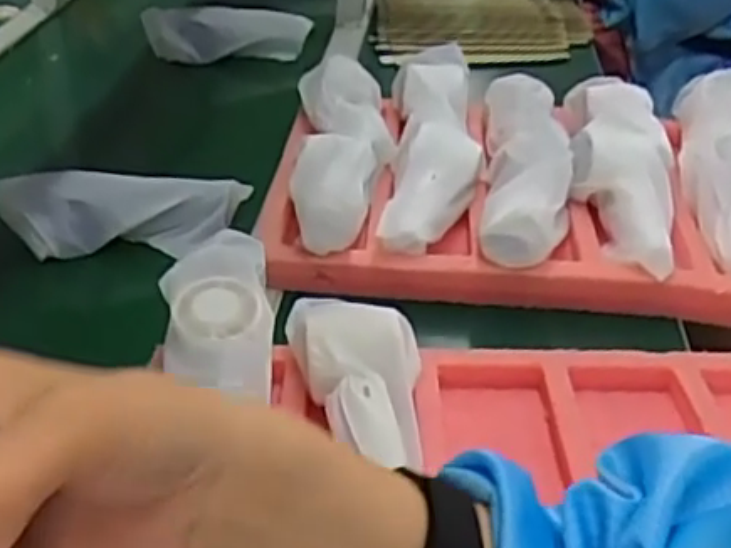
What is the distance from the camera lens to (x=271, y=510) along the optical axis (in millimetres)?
283

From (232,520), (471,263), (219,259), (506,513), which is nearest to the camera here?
(232,520)

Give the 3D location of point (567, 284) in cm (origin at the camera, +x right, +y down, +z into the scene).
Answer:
(14.6, 0.8, 69.8)

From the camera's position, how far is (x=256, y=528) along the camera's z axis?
283mm

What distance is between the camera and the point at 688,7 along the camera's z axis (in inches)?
49.23

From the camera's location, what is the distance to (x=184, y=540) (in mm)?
275

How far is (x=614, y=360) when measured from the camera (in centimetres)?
60.7

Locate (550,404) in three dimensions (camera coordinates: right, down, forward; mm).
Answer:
(113, 80, 582)

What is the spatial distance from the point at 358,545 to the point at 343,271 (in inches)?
16.16

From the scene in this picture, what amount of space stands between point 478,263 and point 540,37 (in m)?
0.632

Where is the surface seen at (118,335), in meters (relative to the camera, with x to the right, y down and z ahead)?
(-0.213, 0.052, 0.794)

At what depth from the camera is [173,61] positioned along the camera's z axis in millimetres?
1135

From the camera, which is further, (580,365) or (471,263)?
(471,263)

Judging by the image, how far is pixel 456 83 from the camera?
0.900 m

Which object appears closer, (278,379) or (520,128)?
(278,379)

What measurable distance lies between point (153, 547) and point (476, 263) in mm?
459

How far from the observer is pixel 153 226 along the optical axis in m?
0.759

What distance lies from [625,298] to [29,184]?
45.8cm

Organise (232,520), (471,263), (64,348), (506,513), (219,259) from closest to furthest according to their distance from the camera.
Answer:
1. (232,520)
2. (506,513)
3. (219,259)
4. (471,263)
5. (64,348)

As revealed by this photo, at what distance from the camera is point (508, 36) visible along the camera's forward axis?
3.992 feet

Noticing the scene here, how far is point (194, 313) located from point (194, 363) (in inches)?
1.33

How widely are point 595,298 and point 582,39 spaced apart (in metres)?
0.637
